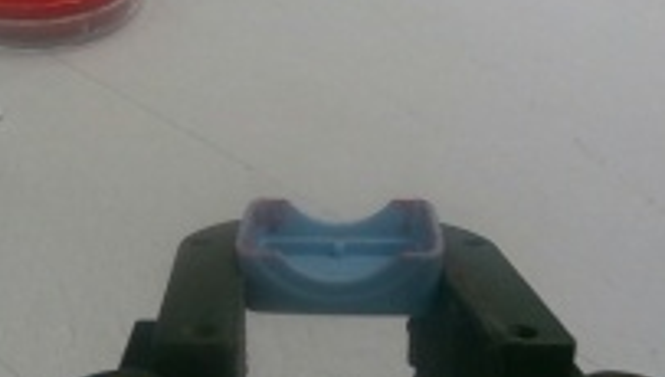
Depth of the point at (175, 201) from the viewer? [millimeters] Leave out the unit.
199
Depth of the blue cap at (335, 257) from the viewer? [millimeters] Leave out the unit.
81
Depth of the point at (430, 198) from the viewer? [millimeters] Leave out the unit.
217
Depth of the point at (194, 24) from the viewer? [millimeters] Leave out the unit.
271
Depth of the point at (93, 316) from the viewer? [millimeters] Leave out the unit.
166
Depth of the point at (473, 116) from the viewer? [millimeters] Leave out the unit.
252
